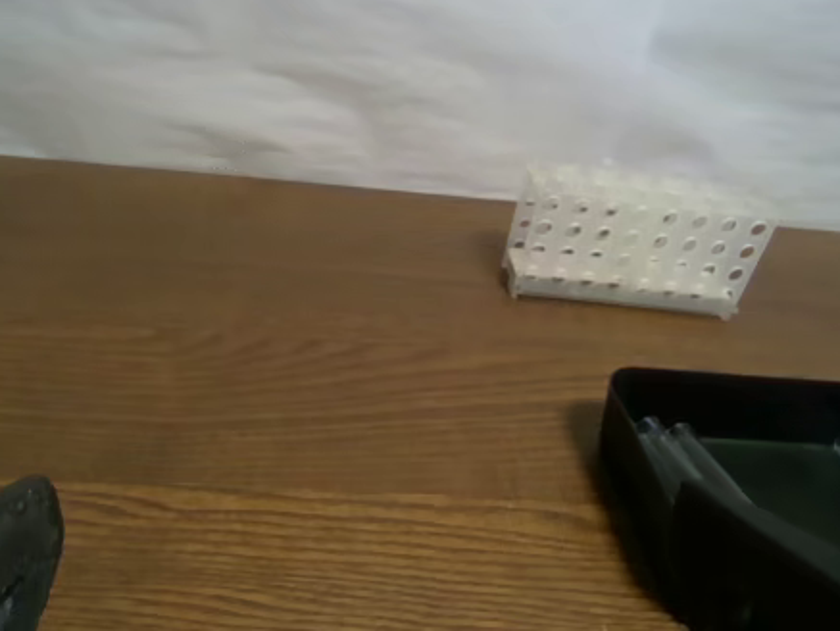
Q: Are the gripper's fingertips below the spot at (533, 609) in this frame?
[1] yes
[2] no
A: [2]
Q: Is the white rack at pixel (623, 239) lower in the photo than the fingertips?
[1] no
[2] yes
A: [1]
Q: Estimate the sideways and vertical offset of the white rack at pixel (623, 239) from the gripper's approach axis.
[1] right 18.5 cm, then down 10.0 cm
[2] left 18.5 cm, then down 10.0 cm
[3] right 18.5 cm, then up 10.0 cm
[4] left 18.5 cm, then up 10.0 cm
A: [1]
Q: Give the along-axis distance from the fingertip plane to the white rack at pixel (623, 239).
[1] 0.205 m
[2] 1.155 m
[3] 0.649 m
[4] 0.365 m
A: [4]
